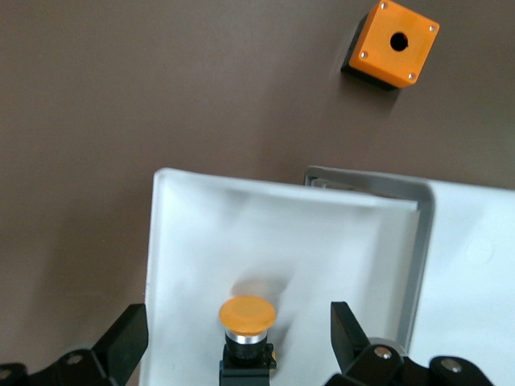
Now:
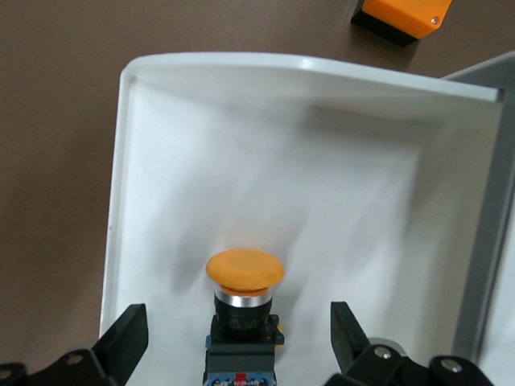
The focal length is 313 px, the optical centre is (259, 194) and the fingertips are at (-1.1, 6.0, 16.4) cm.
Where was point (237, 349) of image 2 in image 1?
[242, 372]
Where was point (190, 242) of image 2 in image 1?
[207, 291]
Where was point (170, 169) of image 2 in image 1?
[192, 239]
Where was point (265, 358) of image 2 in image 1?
[262, 379]
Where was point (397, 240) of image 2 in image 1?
[363, 285]
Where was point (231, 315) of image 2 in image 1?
[237, 349]
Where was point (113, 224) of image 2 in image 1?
[150, 281]
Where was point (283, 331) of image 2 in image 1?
[276, 357]
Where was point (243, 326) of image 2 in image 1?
[246, 357]
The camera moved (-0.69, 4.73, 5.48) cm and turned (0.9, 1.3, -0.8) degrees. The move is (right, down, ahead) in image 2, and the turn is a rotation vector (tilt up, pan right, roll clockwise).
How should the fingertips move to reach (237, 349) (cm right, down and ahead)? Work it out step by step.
In image 1: (242, 372)
Lens distortion: small
Without the rotation = (242, 372) rotated by (-0.9, -1.3, 0.8) degrees = (232, 379)
Shift in y = 379 - 349 = 30 px
Pixels from centre = 379 - 194 = 185 px
Depth = (focal length * move down - pixels from centre * move ahead) / shift = (313 * 4.73 - 185 * 5.48) / 30 = (1480.49 - 1013.8) / 30 = 466.69 / 30 = 15.6 cm
Right of the camera = (x - centre x) * depth / focal length = (237 - 259) * 15.6 / 313 = -1.1 cm
Down from the camera = (y - centre y) * depth / focal length = (349 - 194) * 15.6 / 313 = 7.7 cm
From the fingertips = (right, down, depth) - fingertips = (-1.1, 7.7, 15.6) - (-1.1, 6.0, 16.4) = (0.0, 1.7, -0.8) cm
Would closing now pinch that exact spot? no
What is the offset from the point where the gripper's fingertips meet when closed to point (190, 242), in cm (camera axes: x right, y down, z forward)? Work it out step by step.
In image 1: (207, 291)
Lens distortion: small
Without the rotation = (207, 291) rotated by (-0.9, -1.3, 0.8) degrees = (198, 296)
Shift in y = 296 - 242 = 54 px
Pixels from centre = 296 - 194 = 102 px
Depth = (focal length * move down - pixels from centre * move ahead) / shift = (313 * 4.73 - 102 * 5.48) / 54 = (1480.49 - 558.96) / 54 = 921.53 / 54 = 17.1 cm
Right of the camera = (x - centre x) * depth / focal length = (190 - 259) * 17.1 / 313 = -3.8 cm
Down from the camera = (y - centre y) * depth / focal length = (242 - 194) * 17.1 / 313 = 2.6 cm
From the fingertips = (right, down, depth) - fingertips = (-3.8, 2.6, 17.1) - (-1.1, 6.0, 16.4) = (-2.7, -3.4, 0.7) cm
Would closing now pinch that exact spot? no
